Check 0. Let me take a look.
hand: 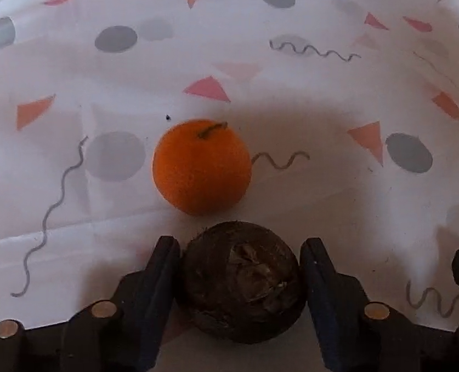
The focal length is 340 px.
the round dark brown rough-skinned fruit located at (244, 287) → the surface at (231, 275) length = 0.6 cm
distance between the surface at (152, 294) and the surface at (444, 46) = 31.8 cm
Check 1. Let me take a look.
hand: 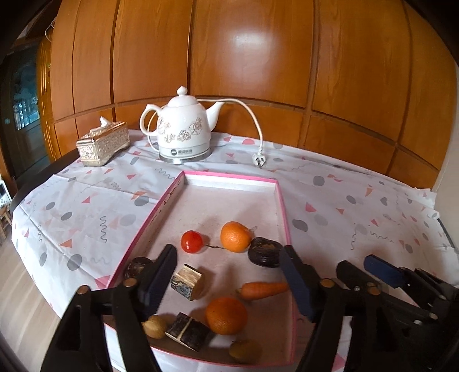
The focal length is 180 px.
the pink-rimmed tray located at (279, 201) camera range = 27.5 cm
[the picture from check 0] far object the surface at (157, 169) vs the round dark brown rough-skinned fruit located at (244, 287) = The surface at (157, 169)
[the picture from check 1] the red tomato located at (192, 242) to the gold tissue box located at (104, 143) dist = 44.8 cm
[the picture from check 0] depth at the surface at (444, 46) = 25.0 cm
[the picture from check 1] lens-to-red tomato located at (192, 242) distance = 20.6 cm
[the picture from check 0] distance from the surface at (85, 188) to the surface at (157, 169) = 4.0 cm
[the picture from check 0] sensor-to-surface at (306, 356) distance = 10.7 cm
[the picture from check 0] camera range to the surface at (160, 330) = 8.8 cm
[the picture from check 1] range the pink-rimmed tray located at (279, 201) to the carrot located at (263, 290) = 15.2 cm
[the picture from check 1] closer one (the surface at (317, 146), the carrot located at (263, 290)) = The carrot located at (263, 290)
